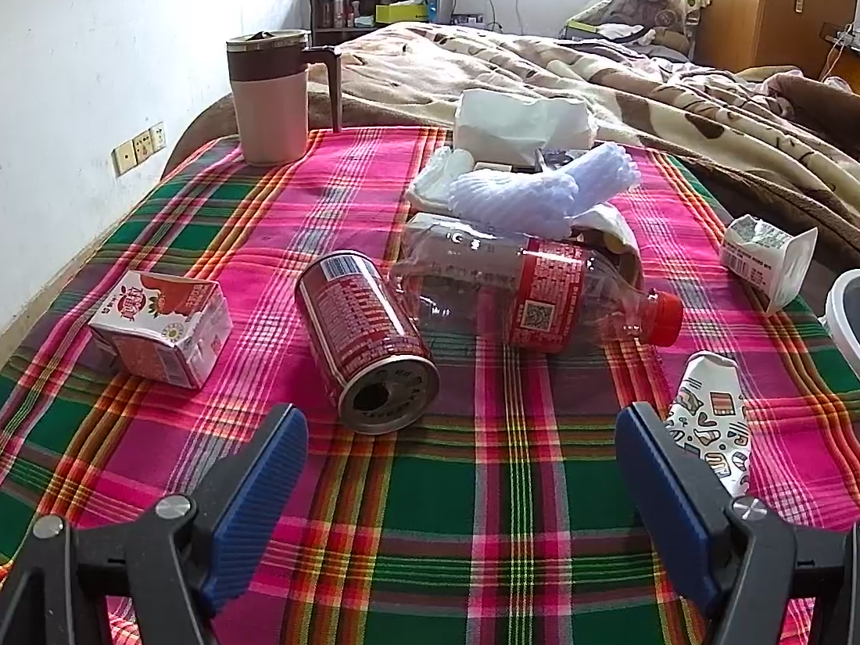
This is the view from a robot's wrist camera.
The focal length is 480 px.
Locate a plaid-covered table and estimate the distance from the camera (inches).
[451, 533], 7 in

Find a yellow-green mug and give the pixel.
There isn't a yellow-green mug in this view.

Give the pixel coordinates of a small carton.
[162, 318]

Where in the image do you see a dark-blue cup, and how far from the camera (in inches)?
I can't spot any dark-blue cup.

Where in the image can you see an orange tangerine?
I don't see an orange tangerine.

